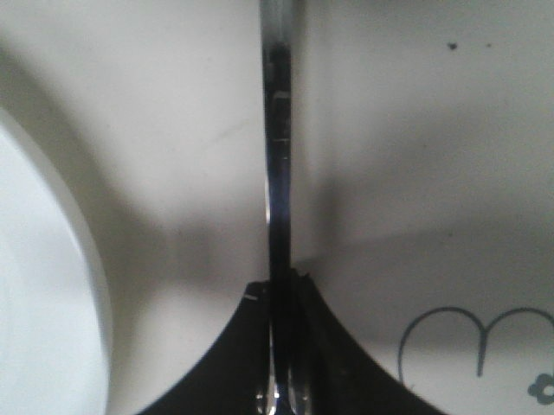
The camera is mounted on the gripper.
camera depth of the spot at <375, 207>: 4.8 inches.
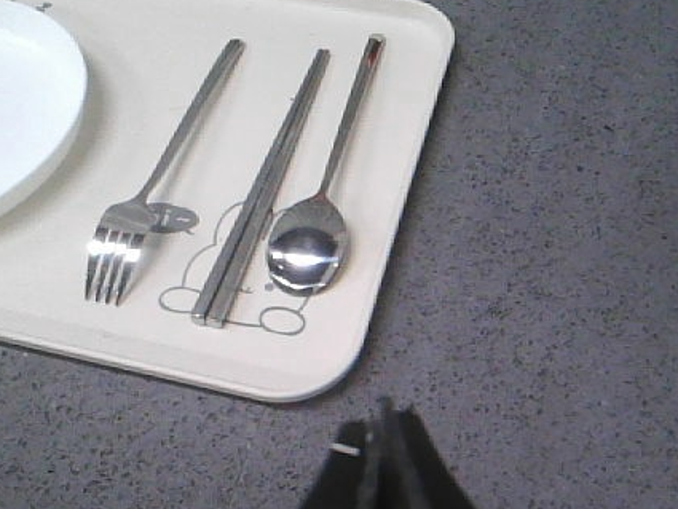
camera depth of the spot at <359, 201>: 15.3 inches.
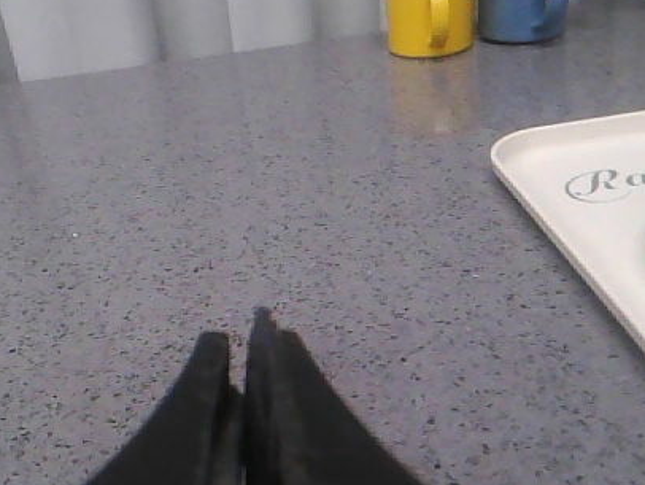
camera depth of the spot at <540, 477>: 9.5 inches.
